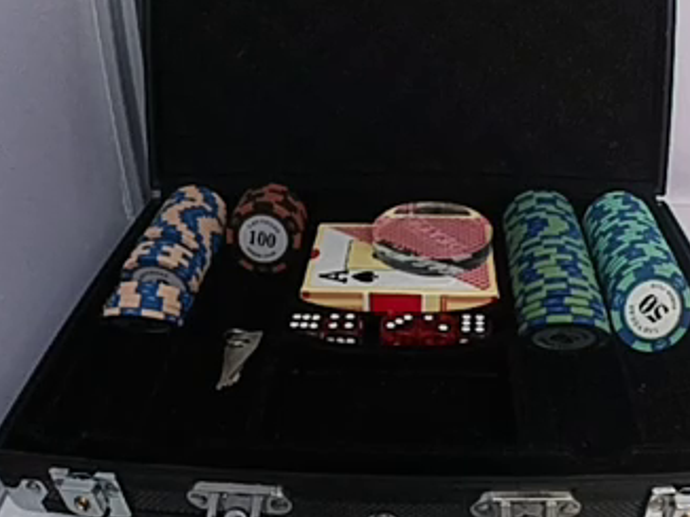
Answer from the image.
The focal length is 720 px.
### Depth order question: does point [669, 314] come after point [460, 227] going away from the camera? Return a boolean.
False

### Work out how far point [284, 435] is from the camera's viewpoint.
27.2cm

### Which has more distance from the camera: point [341, 363] or point [235, 159]?
Point [235, 159]

